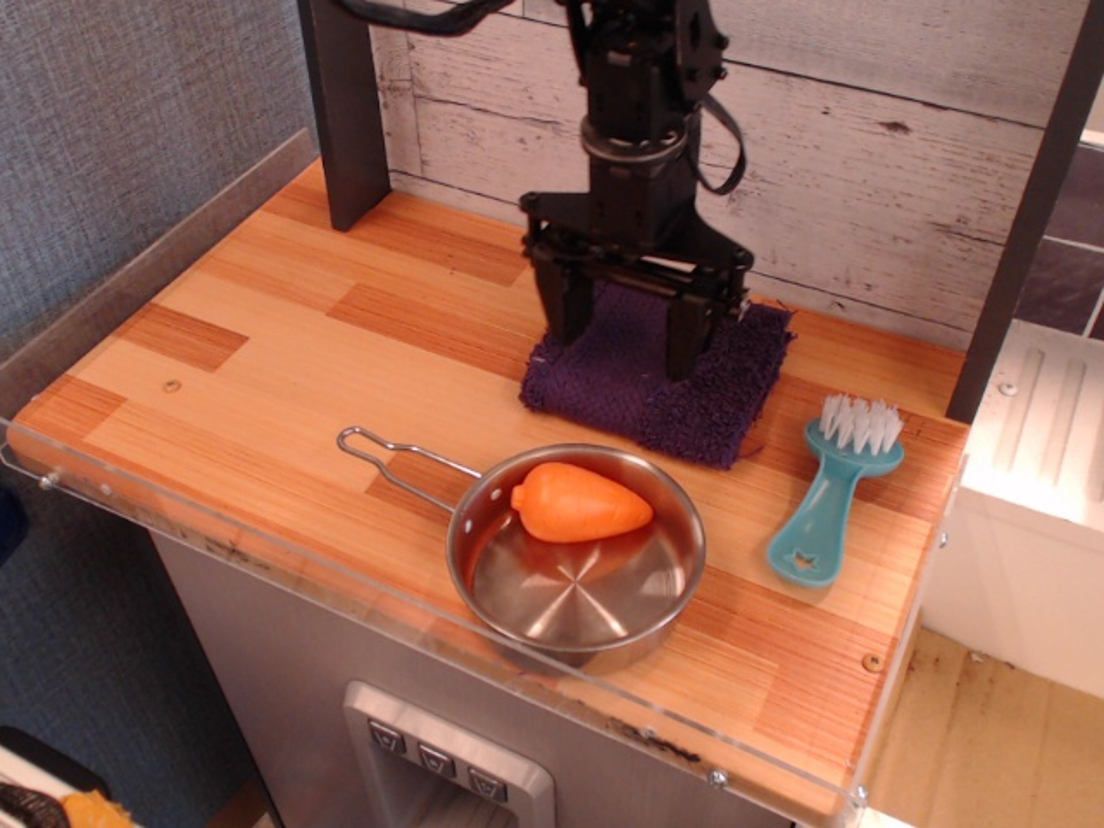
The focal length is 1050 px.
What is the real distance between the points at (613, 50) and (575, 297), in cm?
12.4
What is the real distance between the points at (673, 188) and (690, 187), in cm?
2.0
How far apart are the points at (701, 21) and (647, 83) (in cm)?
2.7
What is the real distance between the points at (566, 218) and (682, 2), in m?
0.112
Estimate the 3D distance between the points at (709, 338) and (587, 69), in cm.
13.3
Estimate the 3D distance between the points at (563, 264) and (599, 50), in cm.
9.9
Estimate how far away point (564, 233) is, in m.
0.440
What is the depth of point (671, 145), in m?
0.380
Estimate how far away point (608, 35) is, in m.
0.370
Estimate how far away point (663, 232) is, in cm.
41.5
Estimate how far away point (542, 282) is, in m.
0.447
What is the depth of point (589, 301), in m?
0.475
